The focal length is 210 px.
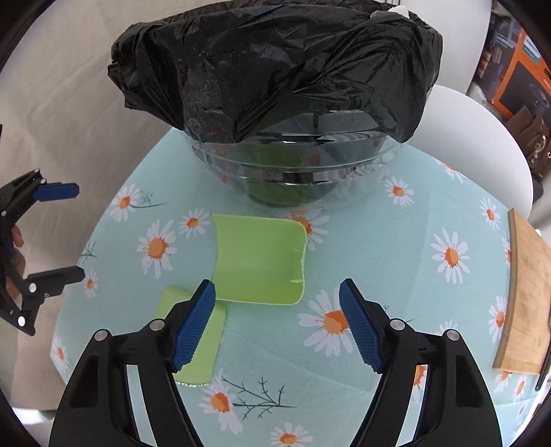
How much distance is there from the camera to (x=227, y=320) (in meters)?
0.177

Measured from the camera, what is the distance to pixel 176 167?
0.854ft

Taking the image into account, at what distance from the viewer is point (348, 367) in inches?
5.90

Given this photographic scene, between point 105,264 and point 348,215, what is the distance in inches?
11.97

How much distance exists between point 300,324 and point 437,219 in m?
0.196

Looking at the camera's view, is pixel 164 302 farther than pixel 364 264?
No

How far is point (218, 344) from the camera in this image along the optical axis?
166mm

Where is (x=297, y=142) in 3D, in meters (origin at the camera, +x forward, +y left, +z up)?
(0.106, -0.012, 0.046)

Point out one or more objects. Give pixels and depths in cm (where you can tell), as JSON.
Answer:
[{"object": "wooden board", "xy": [527, 299]}, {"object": "black bag", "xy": [276, 69], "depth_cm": 6.2}, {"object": "white chair", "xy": [482, 138]}, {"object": "daisy tablecloth", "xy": [396, 261], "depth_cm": 18.5}]

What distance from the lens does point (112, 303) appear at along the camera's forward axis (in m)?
0.189

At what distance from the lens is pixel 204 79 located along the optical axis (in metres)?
0.073

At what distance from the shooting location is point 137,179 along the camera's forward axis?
26.2cm

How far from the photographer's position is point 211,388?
14.9 cm

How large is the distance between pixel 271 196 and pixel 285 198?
0.51 inches

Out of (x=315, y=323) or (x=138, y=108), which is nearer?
(x=138, y=108)

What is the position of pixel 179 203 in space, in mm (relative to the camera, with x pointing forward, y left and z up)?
(235, 114, 30)

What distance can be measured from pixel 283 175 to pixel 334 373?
0.169 metres

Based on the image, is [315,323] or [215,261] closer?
[315,323]
